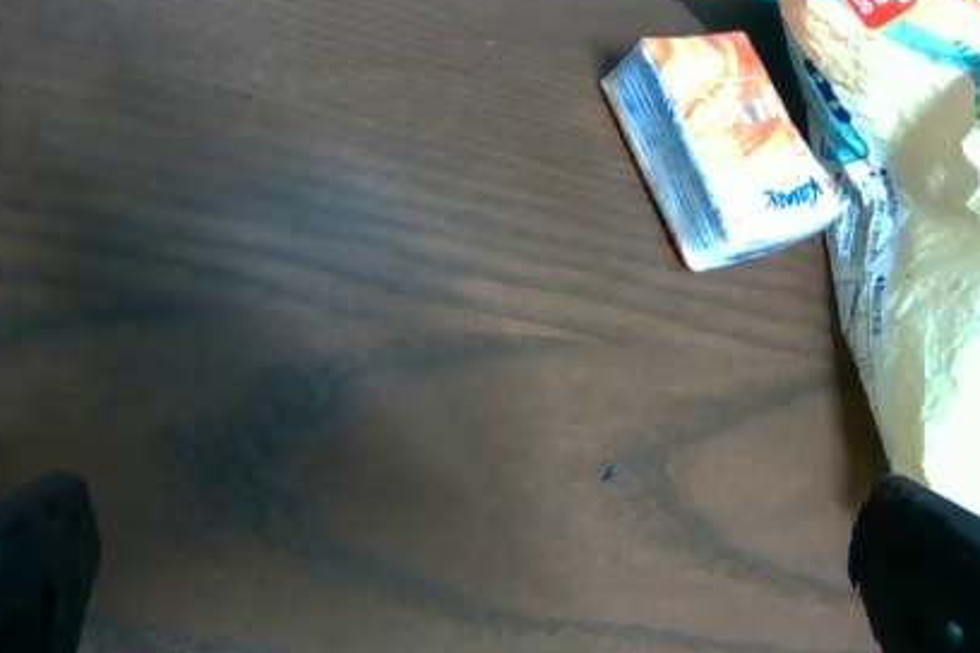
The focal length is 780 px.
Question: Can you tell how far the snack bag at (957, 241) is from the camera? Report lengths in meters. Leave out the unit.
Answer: 0.24

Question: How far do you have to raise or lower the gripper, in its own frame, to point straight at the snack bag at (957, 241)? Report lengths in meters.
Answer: 0.03 down

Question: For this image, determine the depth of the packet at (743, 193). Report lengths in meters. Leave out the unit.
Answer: 0.23

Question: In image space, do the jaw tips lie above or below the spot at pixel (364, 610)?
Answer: above

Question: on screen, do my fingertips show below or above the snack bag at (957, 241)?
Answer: below

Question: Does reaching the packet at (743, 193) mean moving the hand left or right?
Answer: right

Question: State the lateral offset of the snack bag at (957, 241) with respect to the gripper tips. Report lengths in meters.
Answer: 0.15 right

